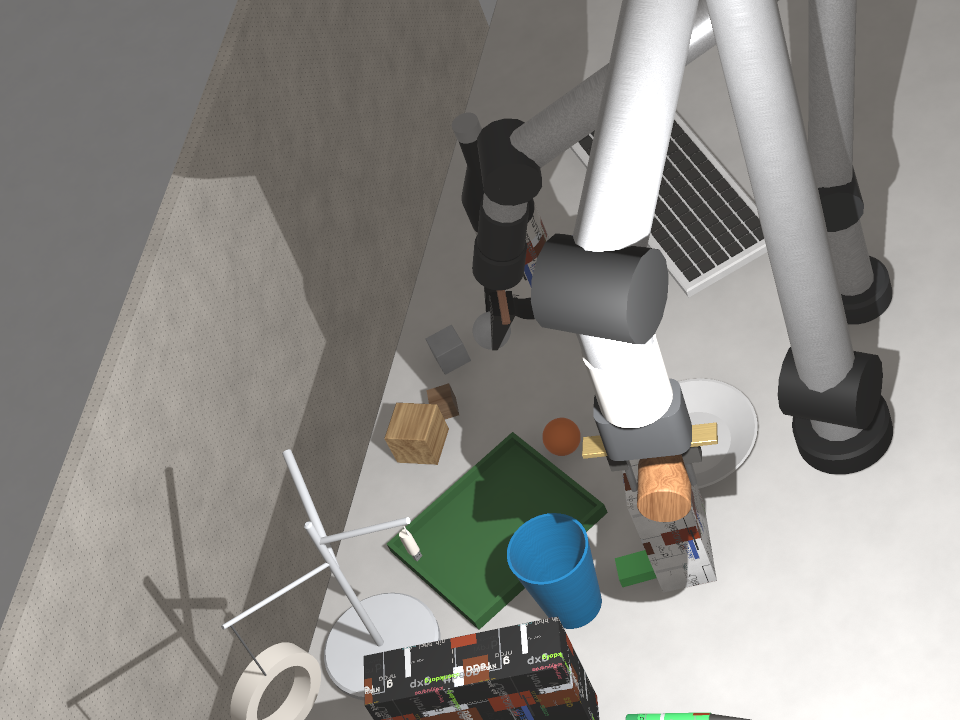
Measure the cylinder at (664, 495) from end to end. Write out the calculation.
Actual size ~ 5.9 cm
Edges: (664, 456), (664, 521)
Size in the image = 521 - 456 = 65 px
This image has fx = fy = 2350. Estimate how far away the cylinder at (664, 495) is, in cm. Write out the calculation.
Distance from the camera = focal length * actual size / size in the image = 2350 * 5.9 / 65 = 213.3 cm
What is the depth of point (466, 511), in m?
2.618
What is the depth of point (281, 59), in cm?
314.7
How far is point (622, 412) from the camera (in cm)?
199.1
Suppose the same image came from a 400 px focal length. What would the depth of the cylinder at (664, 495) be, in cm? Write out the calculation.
Distance from the camera = focal length * actual size / size in the image = 400 * 5.9 / 65 = 36.3 cm
